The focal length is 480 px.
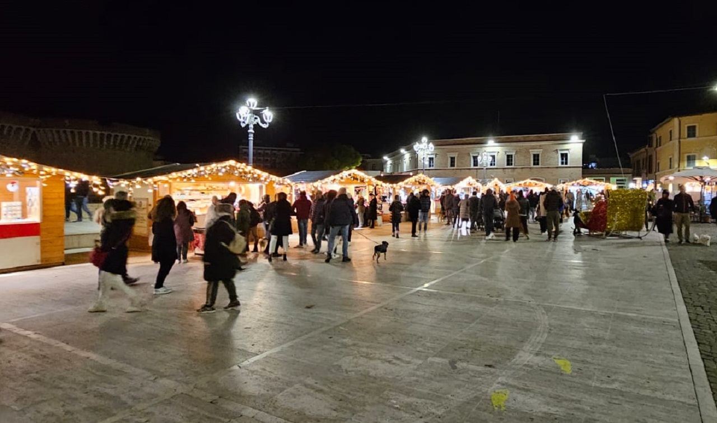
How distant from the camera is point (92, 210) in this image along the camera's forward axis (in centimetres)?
1747

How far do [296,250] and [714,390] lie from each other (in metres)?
9.48

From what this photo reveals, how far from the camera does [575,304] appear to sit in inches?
258

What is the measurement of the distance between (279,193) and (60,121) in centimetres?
3684

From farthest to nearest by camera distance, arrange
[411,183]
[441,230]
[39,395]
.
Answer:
1. [411,183]
2. [441,230]
3. [39,395]

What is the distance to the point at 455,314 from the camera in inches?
238

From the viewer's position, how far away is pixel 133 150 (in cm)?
4306

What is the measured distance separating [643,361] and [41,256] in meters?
10.2

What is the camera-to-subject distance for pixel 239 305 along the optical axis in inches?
250

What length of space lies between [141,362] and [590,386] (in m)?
3.85

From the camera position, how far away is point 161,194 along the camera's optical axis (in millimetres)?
13055

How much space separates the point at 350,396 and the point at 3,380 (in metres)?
2.83

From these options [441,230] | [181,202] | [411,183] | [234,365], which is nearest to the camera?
[234,365]

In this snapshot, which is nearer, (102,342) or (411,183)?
(102,342)

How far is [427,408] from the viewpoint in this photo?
3428mm

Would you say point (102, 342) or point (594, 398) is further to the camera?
point (102, 342)

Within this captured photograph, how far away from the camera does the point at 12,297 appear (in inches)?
269

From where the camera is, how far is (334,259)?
10570 millimetres

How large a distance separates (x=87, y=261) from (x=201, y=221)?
11.8 ft

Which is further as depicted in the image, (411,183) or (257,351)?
(411,183)

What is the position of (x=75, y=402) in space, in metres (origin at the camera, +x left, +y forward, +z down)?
(2.08, 3.50, 1.40)

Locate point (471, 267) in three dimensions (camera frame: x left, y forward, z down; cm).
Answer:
(-228, 962, 112)

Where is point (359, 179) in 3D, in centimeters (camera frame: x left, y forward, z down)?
(-6, 2052, -136)
